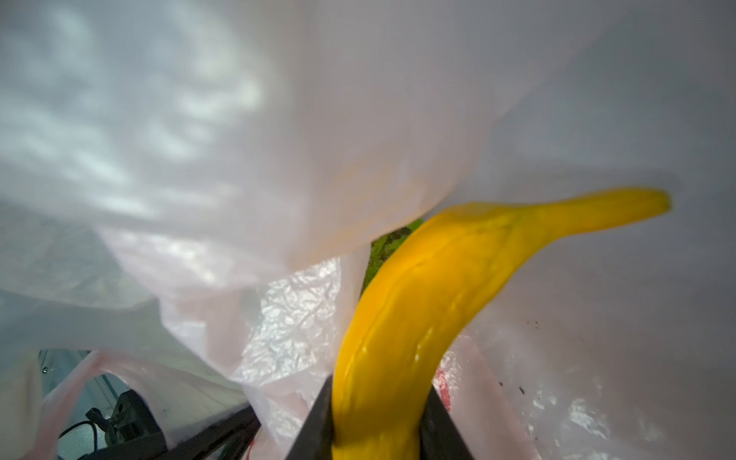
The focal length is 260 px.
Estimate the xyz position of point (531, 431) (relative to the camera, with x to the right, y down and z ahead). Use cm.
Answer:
(9.8, 11.2, 16.0)

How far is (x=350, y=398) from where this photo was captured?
69mm

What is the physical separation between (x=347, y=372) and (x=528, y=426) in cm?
16.1

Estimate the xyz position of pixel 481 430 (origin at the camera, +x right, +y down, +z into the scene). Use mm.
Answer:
(71, 119, 171)

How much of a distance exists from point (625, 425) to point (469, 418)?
83 millimetres

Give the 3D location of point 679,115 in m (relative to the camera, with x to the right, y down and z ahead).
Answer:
(0.166, -0.063, 0.140)

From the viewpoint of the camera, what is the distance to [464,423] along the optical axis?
175 mm

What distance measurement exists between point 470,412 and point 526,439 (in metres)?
0.034

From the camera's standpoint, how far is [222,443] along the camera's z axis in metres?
0.129

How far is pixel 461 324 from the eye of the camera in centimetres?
7.2

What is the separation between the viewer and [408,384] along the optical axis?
69mm

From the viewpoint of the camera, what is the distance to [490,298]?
72 mm

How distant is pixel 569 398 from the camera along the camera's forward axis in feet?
0.504

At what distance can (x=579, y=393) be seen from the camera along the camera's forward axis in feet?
0.498

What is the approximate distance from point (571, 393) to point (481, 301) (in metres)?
0.139

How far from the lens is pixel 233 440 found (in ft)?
0.434
